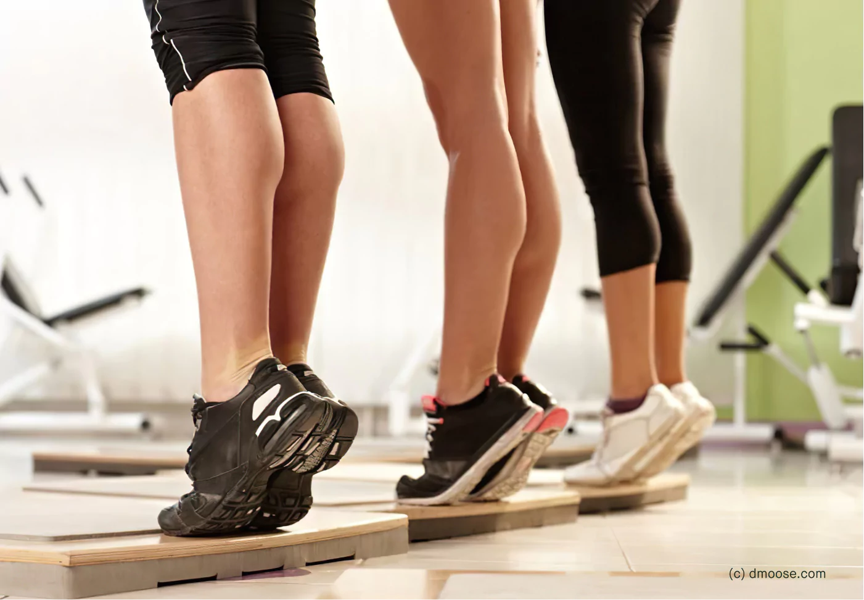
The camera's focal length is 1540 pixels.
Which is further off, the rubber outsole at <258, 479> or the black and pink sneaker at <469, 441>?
The black and pink sneaker.

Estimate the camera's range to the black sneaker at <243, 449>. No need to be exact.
5 ft.

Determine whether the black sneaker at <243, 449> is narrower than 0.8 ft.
Yes.

